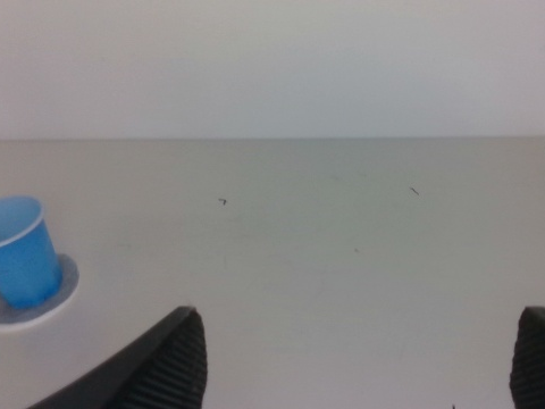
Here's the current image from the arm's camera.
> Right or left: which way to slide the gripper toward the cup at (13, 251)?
left
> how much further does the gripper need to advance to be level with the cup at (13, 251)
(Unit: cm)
25.5
